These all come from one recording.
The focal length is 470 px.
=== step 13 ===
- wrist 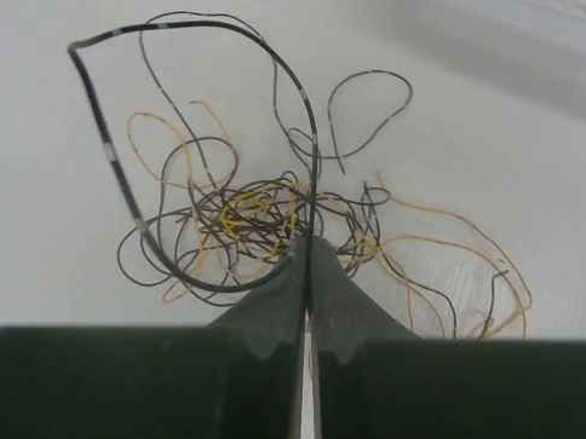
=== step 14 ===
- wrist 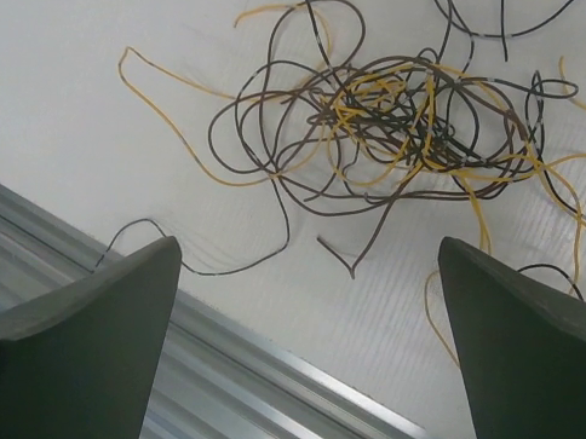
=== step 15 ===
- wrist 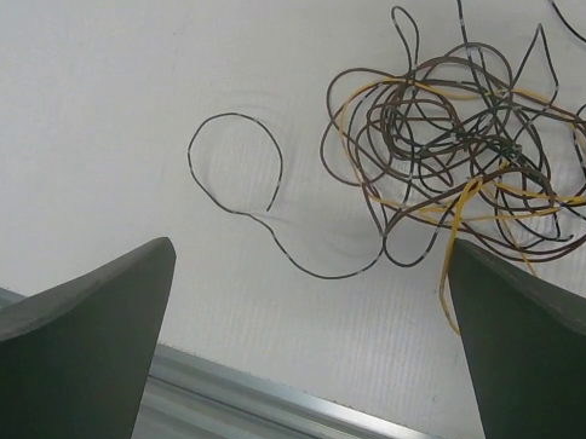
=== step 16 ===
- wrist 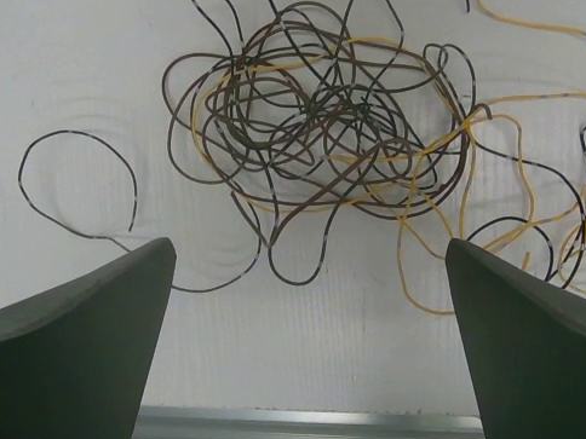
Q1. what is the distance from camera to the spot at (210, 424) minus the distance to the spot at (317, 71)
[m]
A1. 0.046 meters

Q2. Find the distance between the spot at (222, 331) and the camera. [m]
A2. 0.290 meters

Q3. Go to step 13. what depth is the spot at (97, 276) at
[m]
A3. 0.379 meters

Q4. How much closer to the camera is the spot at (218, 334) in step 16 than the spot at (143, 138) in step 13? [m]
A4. 0.091 meters

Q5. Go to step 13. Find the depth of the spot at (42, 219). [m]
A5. 0.392 meters

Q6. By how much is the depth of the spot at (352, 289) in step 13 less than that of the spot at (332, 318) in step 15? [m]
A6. 0.205 meters

